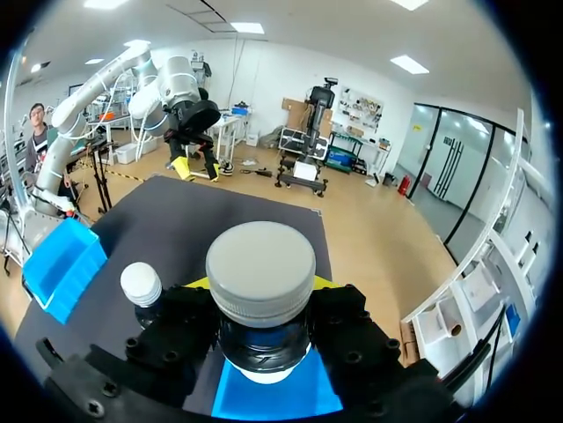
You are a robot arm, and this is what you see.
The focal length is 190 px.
Where along the depth axis is pixel <208, 151>, counting from the camera? No need to be exact.
=> 0.4 metres.
the camera and the matt grey cap near <261, 269> more than 0.11 metres apart? Answer yes or no.
=> No.
